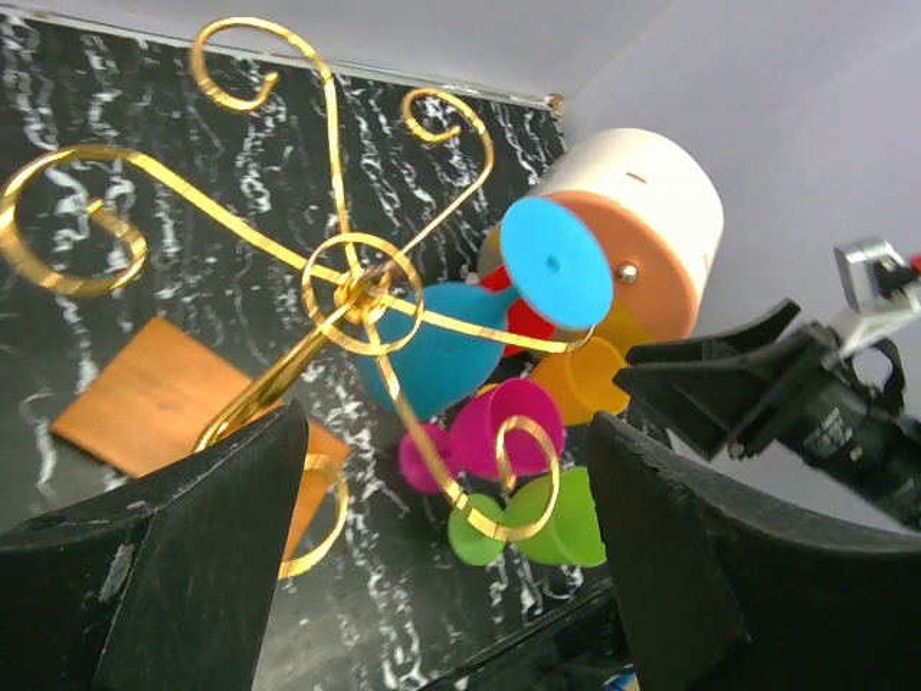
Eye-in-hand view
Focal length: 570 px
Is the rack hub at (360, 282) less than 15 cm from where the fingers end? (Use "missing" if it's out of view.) yep
